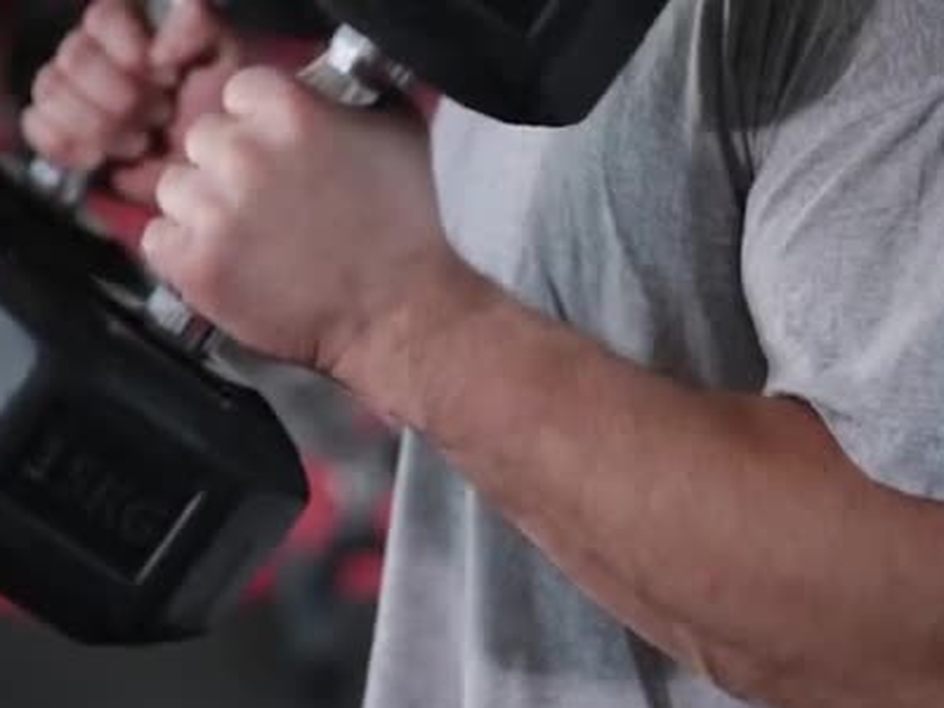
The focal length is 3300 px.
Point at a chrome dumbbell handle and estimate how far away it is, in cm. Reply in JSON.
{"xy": [333, 83], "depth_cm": 102.5}
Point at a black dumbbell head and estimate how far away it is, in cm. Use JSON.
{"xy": [76, 451], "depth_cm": 108.8}
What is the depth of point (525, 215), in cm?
111.9
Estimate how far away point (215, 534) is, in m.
1.095
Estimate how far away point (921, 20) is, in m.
0.971
